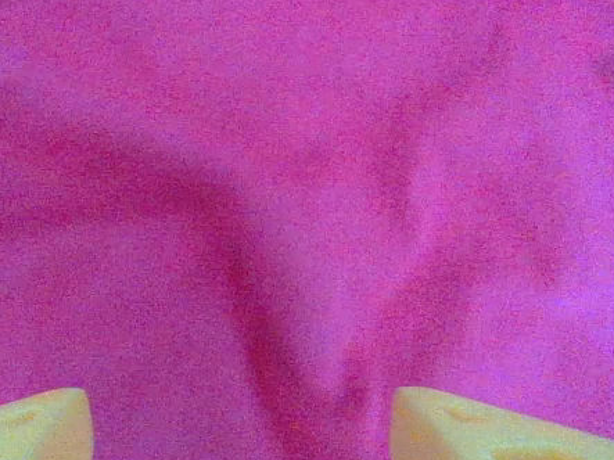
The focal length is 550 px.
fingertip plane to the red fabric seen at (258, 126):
0.069 m
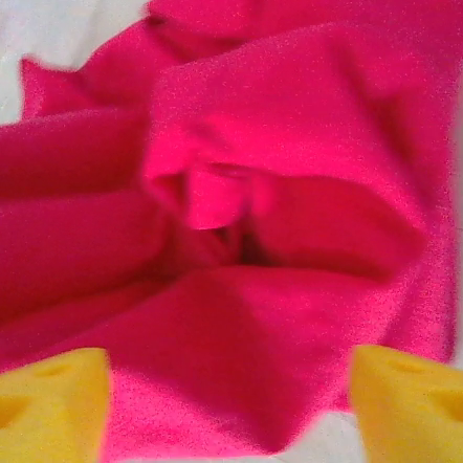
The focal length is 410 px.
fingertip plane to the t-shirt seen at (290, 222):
0.082 m
